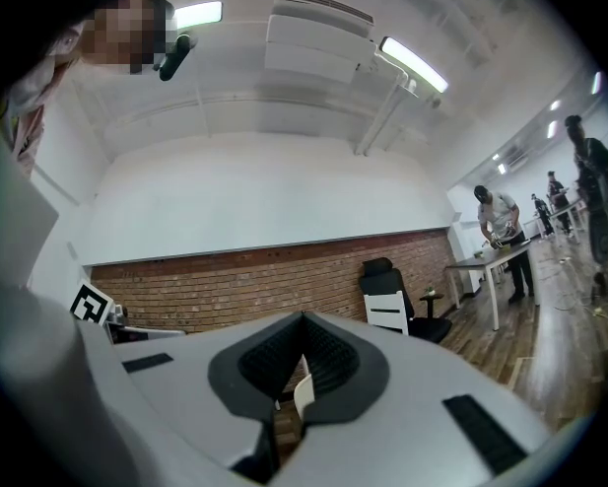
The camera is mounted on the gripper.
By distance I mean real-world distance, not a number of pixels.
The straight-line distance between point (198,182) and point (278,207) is 0.9 metres.
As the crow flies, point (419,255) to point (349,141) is 2.1 metres.
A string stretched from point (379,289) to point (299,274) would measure 0.8 metres.
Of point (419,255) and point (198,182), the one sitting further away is point (419,255).
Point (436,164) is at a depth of 2.1 metres.
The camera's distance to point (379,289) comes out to 1.3 metres.
